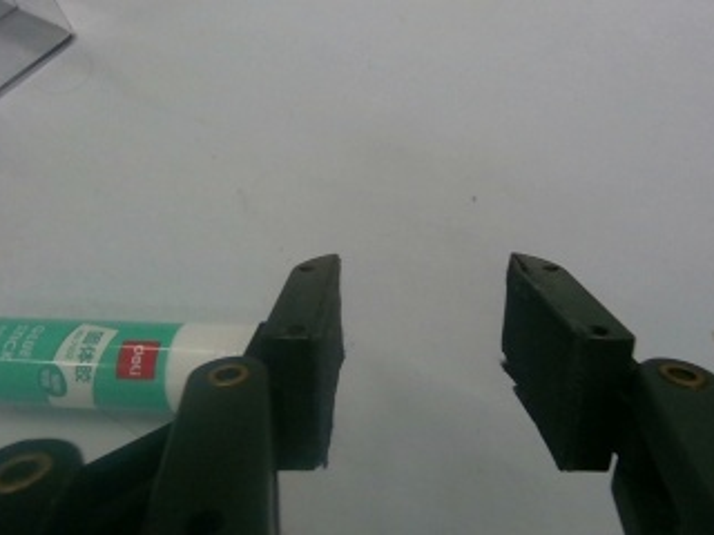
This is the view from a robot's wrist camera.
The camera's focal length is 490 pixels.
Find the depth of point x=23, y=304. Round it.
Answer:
~7 inches
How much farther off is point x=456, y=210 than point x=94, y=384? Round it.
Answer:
~2 inches
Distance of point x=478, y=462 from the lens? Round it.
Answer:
~5 inches
